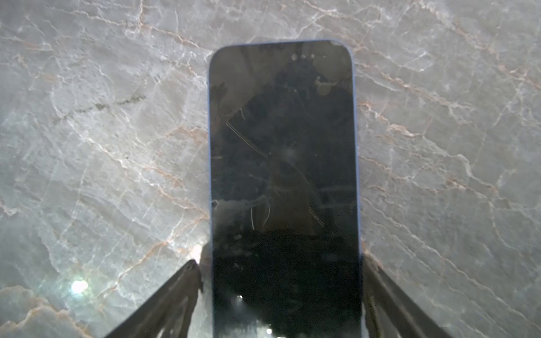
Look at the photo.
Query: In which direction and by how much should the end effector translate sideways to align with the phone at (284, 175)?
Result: right: 5 mm
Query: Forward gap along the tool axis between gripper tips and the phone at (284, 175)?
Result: 19 mm
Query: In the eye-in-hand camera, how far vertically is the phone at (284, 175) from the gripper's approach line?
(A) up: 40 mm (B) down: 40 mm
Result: (A) up: 40 mm
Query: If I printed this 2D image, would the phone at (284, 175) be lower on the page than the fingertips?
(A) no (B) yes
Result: (A) no
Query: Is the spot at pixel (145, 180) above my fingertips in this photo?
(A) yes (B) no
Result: (A) yes
